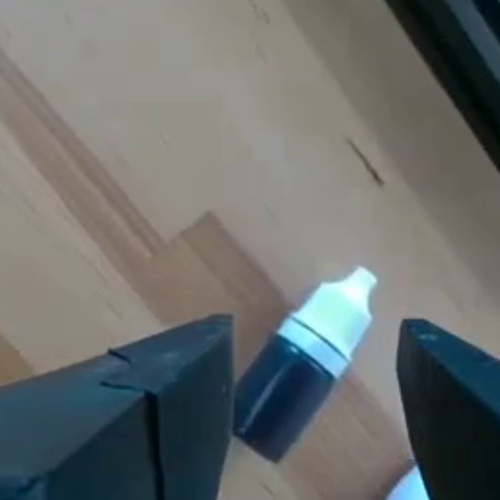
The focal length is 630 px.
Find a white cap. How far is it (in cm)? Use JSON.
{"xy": [333, 312], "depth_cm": 14.3}
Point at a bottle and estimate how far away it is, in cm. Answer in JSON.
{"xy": [302, 360], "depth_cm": 14.0}
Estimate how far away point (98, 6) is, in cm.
14.5
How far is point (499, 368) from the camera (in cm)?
8.4
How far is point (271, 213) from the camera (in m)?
0.154
